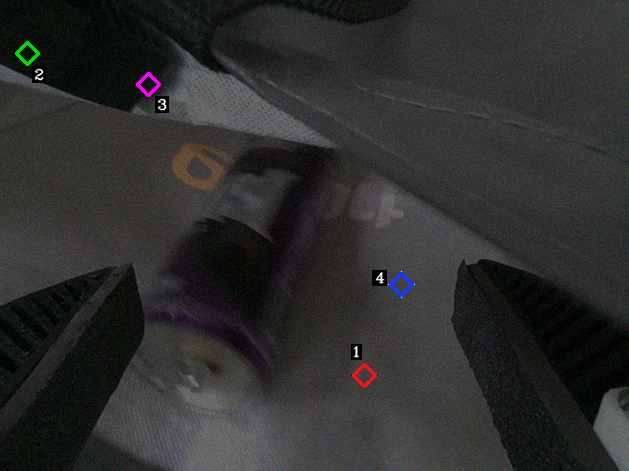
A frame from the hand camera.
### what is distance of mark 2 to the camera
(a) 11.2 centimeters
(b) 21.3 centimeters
(a)

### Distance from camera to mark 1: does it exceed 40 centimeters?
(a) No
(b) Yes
(a)

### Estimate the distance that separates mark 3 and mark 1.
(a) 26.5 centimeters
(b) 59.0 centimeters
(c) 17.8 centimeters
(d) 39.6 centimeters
(c)

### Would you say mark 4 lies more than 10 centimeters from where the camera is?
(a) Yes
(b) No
(a)

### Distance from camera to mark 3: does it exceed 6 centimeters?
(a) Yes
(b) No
(a)

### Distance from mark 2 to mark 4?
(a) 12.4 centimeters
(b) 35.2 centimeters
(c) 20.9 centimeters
(c)

